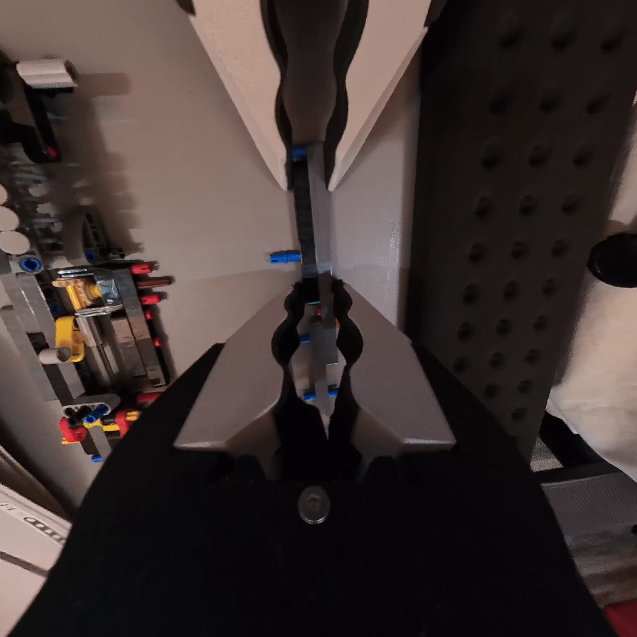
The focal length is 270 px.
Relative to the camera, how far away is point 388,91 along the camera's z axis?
9.4cm

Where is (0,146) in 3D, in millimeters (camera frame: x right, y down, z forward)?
(-115, -62, 97)

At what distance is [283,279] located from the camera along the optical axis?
14.9 centimetres

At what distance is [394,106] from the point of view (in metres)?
0.13

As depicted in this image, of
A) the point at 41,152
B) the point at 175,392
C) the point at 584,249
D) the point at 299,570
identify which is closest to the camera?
the point at 299,570

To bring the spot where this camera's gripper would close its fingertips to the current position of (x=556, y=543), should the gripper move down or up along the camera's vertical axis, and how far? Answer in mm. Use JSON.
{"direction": "down", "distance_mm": 55}

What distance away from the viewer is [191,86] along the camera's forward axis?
11.6 centimetres

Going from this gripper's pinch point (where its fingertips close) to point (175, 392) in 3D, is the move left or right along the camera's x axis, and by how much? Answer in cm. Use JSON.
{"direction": "left", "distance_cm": 4.1}

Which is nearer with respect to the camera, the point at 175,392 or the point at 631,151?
the point at 175,392

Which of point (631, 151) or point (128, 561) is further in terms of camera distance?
point (631, 151)

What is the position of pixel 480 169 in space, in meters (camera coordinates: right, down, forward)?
(0.075, -0.069, 0.124)

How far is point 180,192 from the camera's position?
0.13m

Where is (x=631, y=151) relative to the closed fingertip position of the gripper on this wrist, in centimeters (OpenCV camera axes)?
(18.6, -8.5, 0.6)

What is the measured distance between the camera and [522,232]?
0.14m

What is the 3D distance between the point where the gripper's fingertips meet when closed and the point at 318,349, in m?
0.03

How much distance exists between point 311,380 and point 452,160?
0.459ft

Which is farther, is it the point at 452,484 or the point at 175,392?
the point at 175,392

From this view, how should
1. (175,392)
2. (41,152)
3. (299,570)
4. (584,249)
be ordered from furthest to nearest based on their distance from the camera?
(584,249), (41,152), (175,392), (299,570)

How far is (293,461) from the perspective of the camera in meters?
0.17

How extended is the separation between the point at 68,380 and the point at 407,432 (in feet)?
0.57

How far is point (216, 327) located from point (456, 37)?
0.17 meters

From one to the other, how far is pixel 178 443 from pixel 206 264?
100 millimetres

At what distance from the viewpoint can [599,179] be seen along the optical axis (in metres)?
0.13

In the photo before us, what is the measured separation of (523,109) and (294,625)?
182 mm

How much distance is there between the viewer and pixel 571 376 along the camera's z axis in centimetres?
20.3

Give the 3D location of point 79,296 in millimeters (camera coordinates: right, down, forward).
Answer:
(-115, -11, 128)

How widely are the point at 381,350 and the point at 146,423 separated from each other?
72 mm
